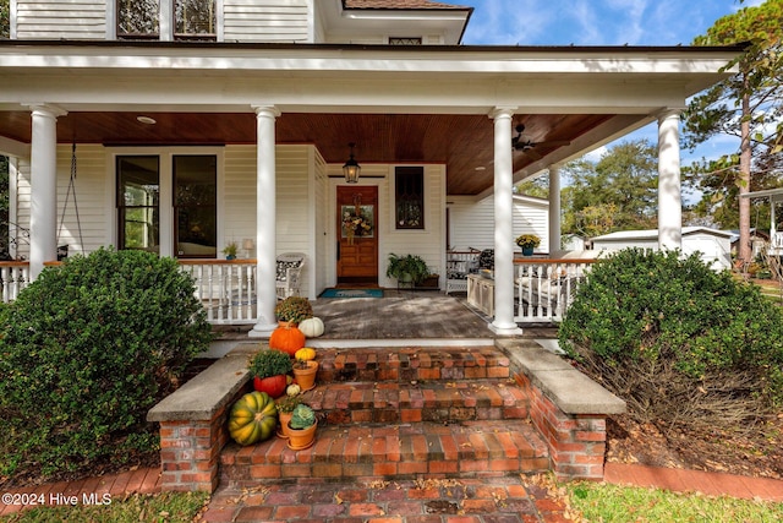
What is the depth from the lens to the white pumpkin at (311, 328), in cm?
351.6
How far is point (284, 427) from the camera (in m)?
2.402
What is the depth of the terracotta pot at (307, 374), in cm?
289.1
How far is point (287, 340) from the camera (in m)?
3.270
